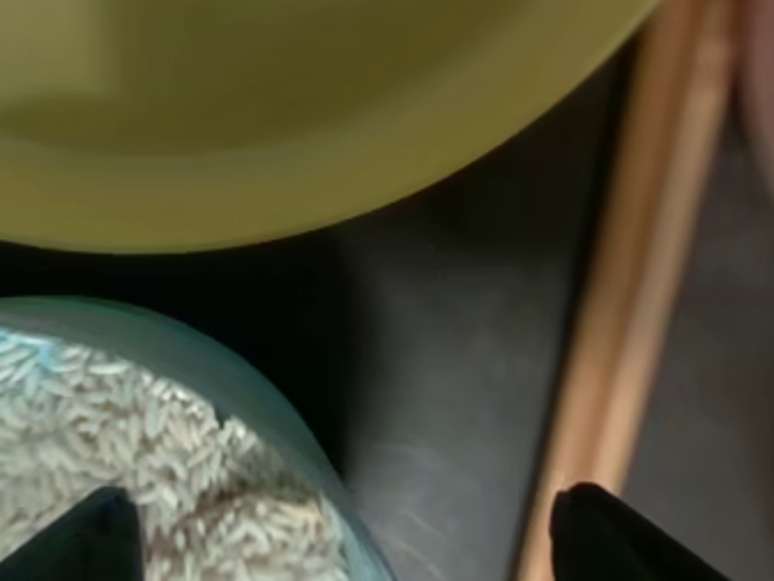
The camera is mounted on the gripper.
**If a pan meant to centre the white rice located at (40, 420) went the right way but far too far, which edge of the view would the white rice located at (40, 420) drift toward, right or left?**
Right.

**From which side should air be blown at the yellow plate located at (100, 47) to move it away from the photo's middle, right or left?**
Right.

